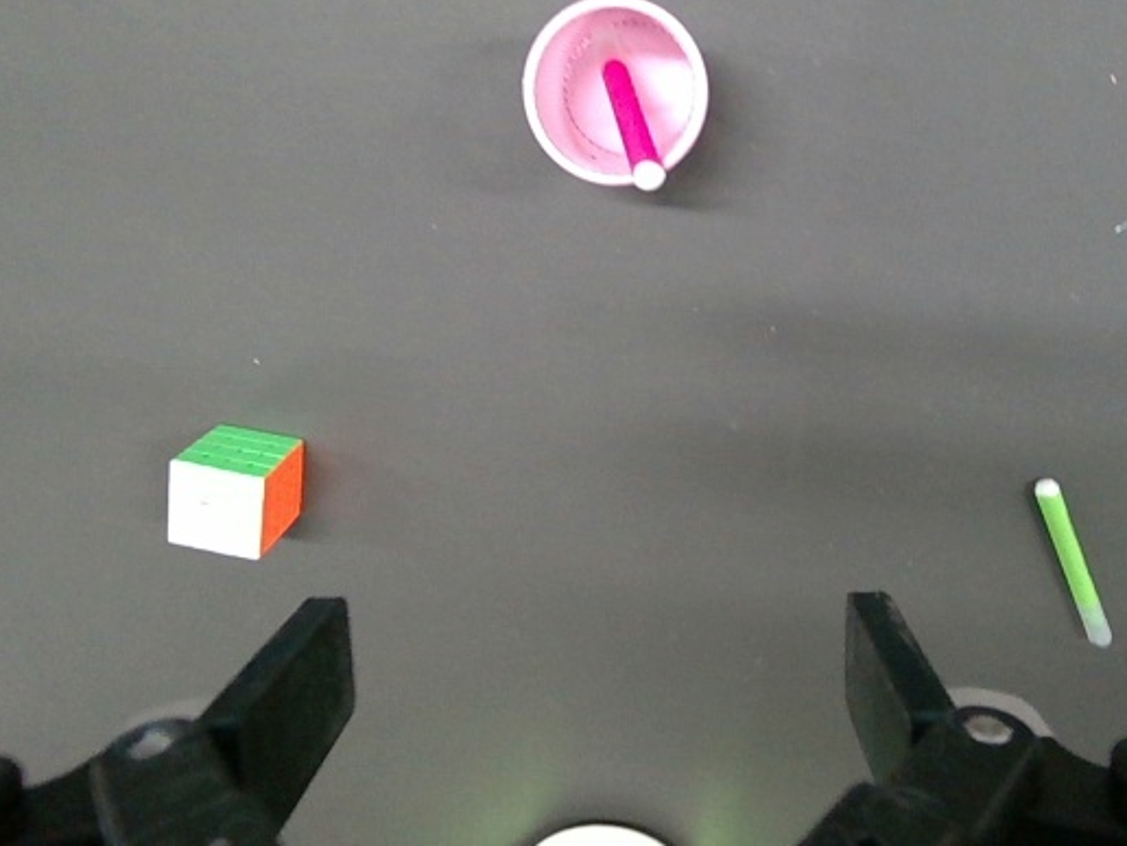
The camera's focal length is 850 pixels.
1. Would you mind estimating how wide the colour cube at x=236, y=488 is?
about 3.3 inches
2. Compute the depth of the colour cube at x=236, y=488 in camera coordinates.
about 21.2 inches
